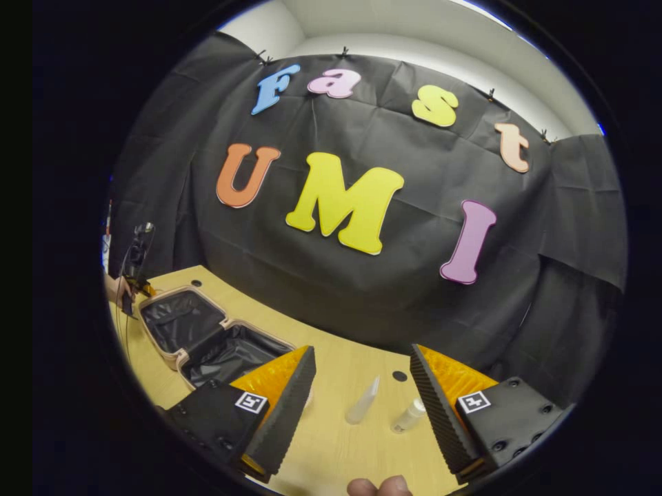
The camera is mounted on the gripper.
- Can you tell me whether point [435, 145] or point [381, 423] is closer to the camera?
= point [381, 423]
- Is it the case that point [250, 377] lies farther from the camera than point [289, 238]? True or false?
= False
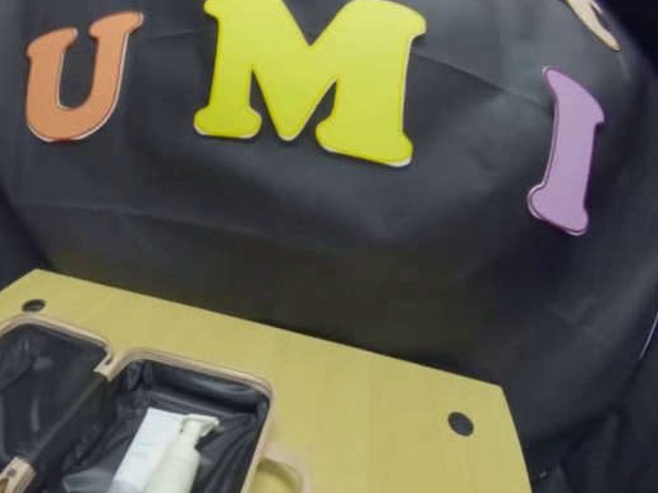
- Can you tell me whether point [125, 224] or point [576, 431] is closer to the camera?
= point [125, 224]
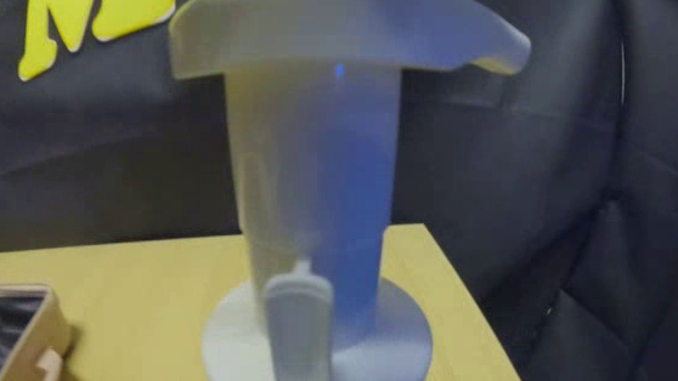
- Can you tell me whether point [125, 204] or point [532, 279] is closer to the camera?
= point [125, 204]
